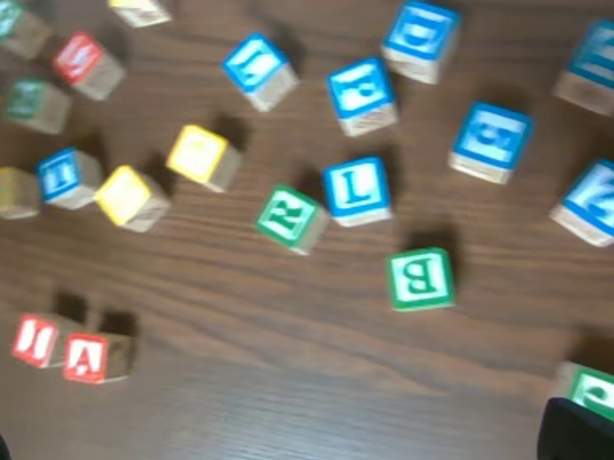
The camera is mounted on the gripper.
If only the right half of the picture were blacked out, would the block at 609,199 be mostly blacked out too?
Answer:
yes
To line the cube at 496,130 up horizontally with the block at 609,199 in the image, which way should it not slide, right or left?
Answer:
left
